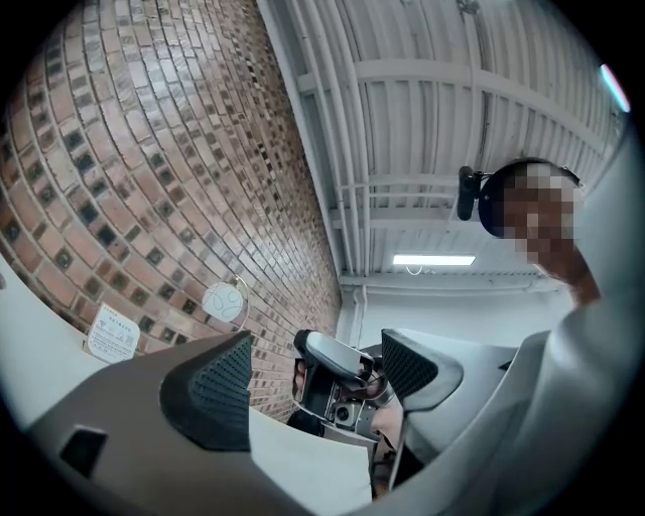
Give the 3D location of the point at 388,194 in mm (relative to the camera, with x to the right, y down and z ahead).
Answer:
(810, -704, 1615)

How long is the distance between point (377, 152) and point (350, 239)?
1.21 meters

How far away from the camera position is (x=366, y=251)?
2.23 m

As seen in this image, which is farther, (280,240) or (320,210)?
(320,210)

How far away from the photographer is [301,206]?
4.046 feet

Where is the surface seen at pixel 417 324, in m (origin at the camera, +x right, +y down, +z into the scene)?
(1.900, 1.347, 2.476)

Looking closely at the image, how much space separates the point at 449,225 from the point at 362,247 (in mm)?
1318

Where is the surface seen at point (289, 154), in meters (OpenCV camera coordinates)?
(-0.216, -0.737, 0.996)

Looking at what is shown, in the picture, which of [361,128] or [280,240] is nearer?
[280,240]

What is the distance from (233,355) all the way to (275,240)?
878 mm

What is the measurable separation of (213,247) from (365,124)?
186.5 centimetres

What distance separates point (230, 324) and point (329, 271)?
1.65 metres

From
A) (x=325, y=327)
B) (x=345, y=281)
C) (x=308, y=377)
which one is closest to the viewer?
(x=308, y=377)

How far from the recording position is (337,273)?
8.719 ft

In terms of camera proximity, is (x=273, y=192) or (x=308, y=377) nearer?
(x=308, y=377)

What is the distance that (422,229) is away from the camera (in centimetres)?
212.8

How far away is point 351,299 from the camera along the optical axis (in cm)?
327.4

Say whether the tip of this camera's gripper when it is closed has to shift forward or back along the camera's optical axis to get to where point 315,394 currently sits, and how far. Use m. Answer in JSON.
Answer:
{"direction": "forward", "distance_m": 0.040}

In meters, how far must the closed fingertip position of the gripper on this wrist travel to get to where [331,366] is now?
0.09

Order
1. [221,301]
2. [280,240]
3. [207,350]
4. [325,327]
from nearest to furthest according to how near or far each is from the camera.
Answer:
[207,350]
[221,301]
[280,240]
[325,327]

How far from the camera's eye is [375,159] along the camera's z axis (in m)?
1.61

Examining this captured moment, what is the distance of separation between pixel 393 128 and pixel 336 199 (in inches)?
47.18

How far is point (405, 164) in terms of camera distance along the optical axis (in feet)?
5.05

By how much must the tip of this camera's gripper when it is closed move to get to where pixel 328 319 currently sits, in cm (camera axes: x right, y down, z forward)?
(13.0, 95.7, 210.8)

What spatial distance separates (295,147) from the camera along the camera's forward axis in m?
1.07

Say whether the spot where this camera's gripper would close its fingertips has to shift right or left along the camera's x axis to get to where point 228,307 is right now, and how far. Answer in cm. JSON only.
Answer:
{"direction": "left", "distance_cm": 28.5}

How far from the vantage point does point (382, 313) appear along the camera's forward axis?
2793 millimetres
